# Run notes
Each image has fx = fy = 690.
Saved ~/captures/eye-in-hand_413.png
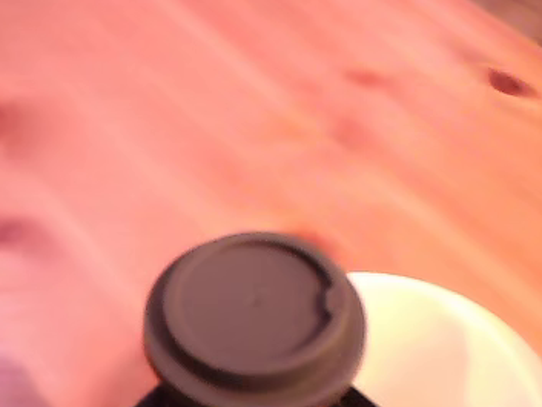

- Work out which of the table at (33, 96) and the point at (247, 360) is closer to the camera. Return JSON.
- {"value": "point at (247, 360)"}
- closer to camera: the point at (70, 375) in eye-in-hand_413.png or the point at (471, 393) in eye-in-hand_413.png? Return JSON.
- {"value": "point at (471, 393) in eye-in-hand_413.png"}
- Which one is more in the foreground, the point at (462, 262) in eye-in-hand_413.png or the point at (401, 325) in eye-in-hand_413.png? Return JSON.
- {"value": "point at (401, 325) in eye-in-hand_413.png"}
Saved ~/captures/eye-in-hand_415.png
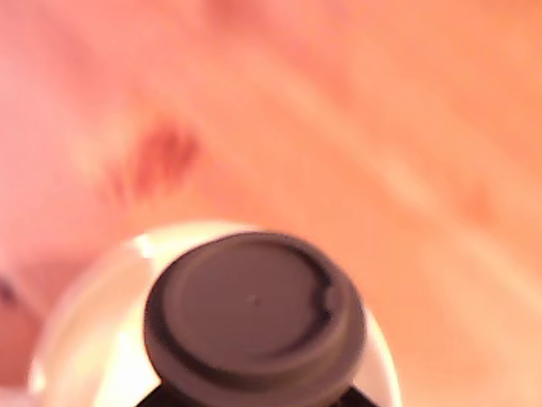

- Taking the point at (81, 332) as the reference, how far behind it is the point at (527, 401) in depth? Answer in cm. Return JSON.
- {"value_cm": 10.1}
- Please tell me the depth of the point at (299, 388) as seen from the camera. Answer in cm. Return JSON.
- {"value_cm": 9.9}
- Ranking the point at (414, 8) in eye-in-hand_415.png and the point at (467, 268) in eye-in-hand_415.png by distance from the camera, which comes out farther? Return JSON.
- {"value": "point at (414, 8) in eye-in-hand_415.png"}
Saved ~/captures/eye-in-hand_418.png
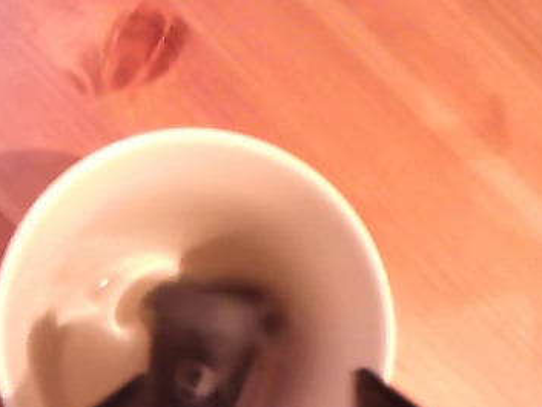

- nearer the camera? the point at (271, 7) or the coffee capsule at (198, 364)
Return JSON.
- {"value": "coffee capsule at (198, 364)"}
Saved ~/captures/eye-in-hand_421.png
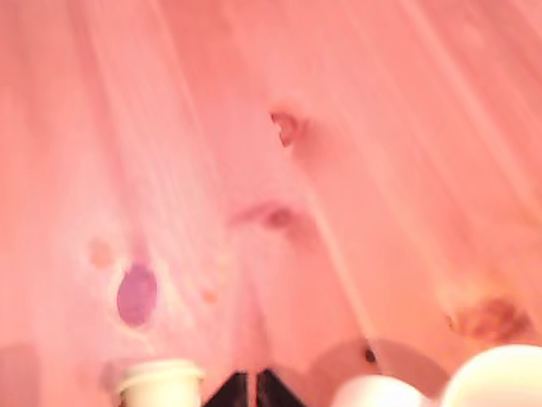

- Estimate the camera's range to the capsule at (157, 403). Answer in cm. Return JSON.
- {"value_cm": 27.5}
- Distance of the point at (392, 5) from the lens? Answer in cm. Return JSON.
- {"value_cm": 51.7}
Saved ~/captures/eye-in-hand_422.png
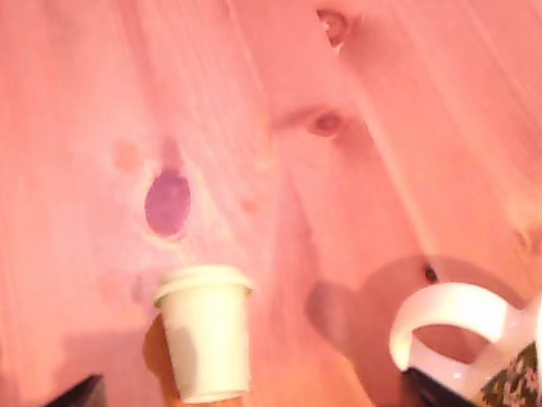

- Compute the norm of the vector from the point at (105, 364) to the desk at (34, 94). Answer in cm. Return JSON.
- {"value_cm": 13.1}
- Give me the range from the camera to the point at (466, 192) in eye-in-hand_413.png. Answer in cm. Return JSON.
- {"value_cm": 34.6}
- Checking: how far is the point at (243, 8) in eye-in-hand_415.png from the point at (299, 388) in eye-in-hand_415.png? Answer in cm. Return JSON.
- {"value_cm": 24.1}
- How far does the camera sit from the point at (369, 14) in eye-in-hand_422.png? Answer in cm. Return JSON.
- {"value_cm": 38.4}
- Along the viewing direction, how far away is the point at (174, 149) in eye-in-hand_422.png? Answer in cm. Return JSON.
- {"value_cm": 30.4}
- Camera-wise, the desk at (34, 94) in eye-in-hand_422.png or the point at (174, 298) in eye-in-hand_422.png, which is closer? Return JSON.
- {"value": "point at (174, 298) in eye-in-hand_422.png"}
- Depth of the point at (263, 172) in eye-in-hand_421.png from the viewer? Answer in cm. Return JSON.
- {"value_cm": 38.8}
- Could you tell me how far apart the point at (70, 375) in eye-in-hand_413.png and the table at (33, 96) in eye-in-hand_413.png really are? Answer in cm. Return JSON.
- {"value_cm": 15.2}
